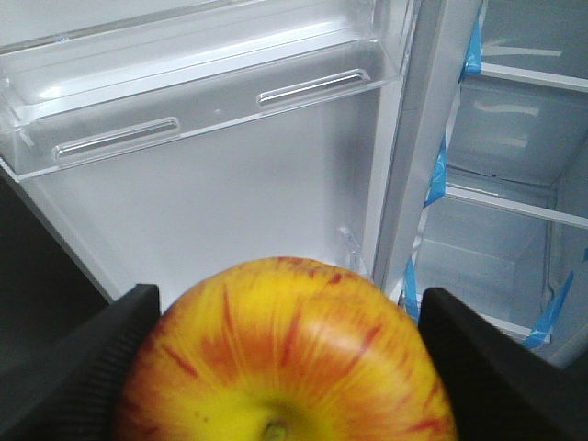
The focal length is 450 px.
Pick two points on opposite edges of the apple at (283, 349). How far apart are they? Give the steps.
True span ≈ 6.1 cm
Opposite edges: (140, 349), (424, 349)
Span in pixels = 424 − 140 = 284 px
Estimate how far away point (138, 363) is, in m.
0.096
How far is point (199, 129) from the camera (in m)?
0.295
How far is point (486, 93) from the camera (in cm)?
97.2
